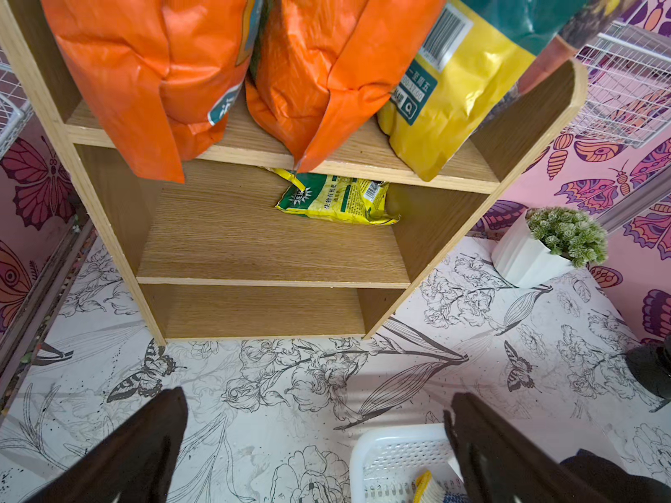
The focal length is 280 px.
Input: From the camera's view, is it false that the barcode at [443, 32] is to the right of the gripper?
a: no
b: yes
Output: a
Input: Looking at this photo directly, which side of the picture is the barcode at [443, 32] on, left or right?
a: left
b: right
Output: b
